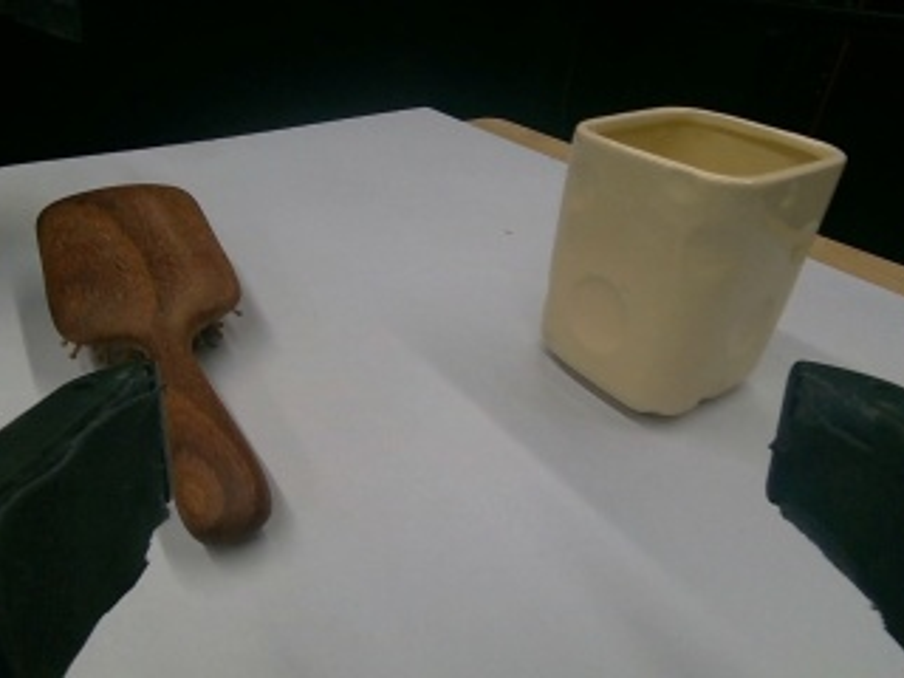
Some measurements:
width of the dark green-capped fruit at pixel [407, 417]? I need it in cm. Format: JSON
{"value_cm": null}

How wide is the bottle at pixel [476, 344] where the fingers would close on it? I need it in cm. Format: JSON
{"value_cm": null}

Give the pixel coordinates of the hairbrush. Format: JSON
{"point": [148, 283]}

